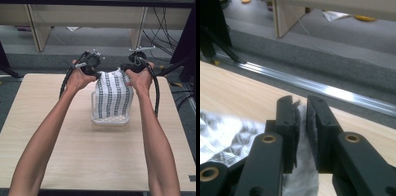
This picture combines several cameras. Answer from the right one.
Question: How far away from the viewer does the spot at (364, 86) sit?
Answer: 128.9 centimeters

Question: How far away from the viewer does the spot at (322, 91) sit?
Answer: 123.9 centimeters

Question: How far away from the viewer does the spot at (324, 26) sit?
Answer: 182.1 centimeters

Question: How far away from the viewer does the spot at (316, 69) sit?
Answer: 140.8 centimeters

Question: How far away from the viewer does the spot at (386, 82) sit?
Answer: 131.6 centimeters

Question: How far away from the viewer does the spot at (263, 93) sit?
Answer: 40.9 centimeters

